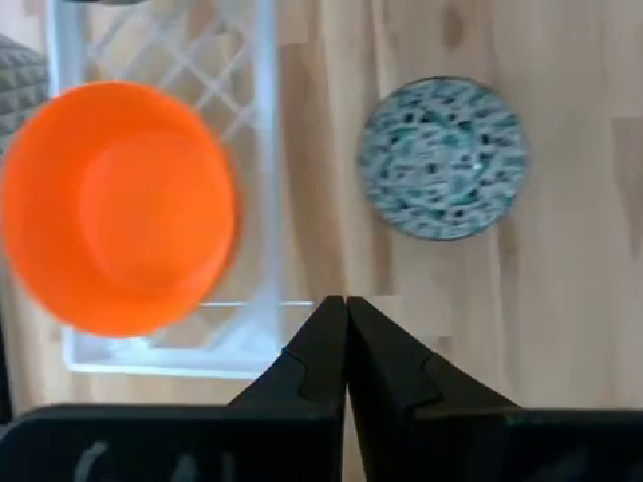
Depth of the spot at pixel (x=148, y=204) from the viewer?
21.9 cm
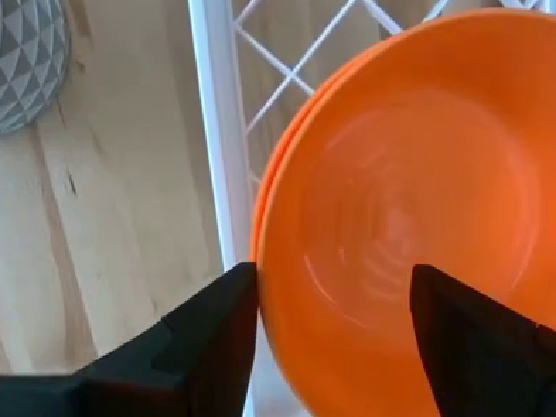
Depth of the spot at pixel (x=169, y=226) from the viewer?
31.3 cm
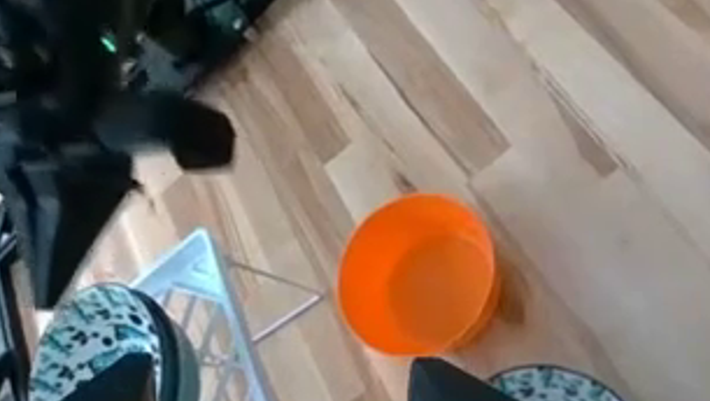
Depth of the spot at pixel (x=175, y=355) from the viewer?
41.7 cm
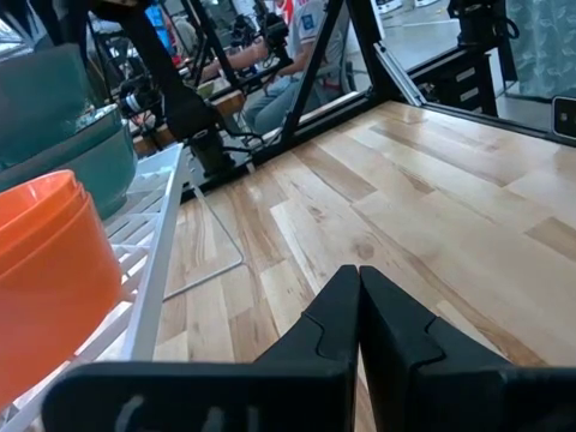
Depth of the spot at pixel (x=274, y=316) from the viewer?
37.7 cm
